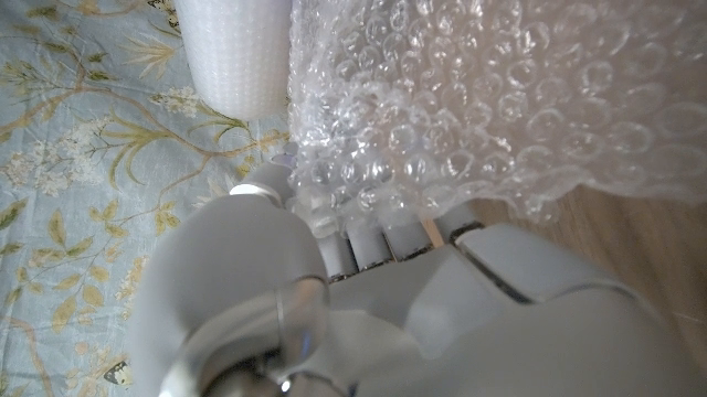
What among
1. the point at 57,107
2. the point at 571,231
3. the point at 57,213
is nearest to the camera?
the point at 571,231

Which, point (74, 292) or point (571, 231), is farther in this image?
point (74, 292)

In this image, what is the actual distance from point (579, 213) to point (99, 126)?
642 millimetres

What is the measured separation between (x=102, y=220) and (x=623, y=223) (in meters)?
0.588

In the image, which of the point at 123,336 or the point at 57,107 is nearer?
the point at 123,336

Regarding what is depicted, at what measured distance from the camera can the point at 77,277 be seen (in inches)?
13.99

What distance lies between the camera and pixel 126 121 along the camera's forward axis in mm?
439

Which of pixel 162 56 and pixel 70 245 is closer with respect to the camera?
pixel 70 245

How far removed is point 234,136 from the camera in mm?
515

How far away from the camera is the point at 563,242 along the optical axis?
158 mm

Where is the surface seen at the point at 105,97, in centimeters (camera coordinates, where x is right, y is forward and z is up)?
(-43.9, 44.5, 17.8)

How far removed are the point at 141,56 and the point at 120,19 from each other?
0.337 feet

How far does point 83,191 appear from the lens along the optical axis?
38.9cm

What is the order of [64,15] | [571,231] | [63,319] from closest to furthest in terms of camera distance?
1. [571,231]
2. [63,319]
3. [64,15]

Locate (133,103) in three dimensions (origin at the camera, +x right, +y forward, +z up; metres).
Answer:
(-0.402, 0.460, 0.175)

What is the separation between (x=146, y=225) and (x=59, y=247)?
0.110 meters

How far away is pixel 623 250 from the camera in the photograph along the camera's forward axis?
13.3 cm

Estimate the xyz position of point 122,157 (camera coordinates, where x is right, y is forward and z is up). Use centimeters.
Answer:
(-38.2, 41.5, 7.4)

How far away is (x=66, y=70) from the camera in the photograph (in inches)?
17.43

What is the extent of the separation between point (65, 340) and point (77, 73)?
1.375 feet

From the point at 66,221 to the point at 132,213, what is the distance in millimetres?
84

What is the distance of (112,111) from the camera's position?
1.434ft

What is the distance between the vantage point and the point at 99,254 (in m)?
0.369
